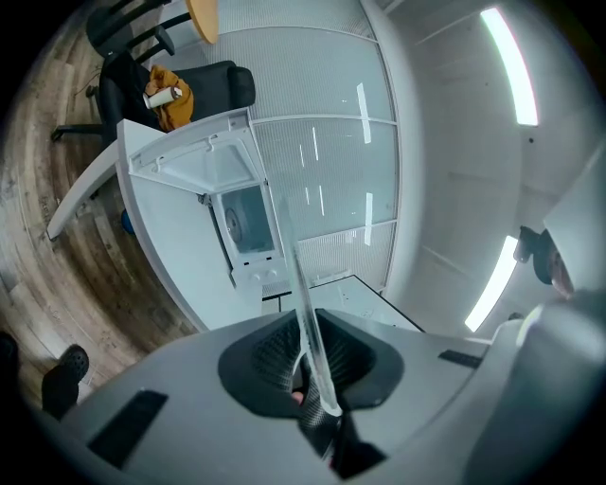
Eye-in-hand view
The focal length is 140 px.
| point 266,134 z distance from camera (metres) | 0.96 |
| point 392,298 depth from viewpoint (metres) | 2.21 |
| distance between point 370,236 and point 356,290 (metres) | 0.64 |
